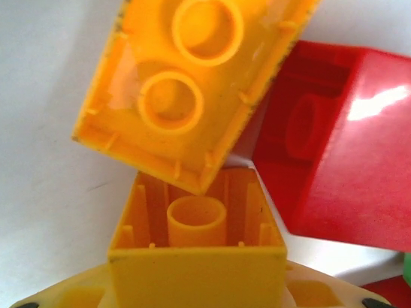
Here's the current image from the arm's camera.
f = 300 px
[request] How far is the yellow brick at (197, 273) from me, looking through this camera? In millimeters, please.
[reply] Roughly 48 mm.
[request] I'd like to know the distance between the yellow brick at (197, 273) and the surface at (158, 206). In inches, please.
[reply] About 1.2 in apart.
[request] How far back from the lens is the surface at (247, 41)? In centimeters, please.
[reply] That's 5.9 cm.
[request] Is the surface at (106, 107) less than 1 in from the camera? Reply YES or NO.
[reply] NO
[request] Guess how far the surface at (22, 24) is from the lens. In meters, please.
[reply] It's about 0.063 m away.
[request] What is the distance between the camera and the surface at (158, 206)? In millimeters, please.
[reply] I'd say 75 mm.
